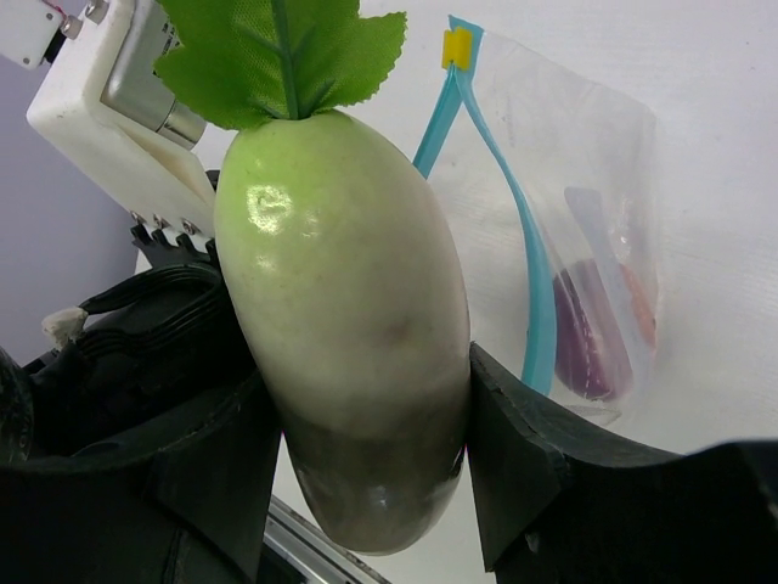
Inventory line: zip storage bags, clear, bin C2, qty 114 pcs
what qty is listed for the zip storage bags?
114 pcs
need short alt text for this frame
Robot gripper holding a fake white radish
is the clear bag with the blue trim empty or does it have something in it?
Has something in it
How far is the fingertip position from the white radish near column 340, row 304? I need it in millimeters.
58 mm.
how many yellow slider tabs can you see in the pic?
There is one yellow slider tab.
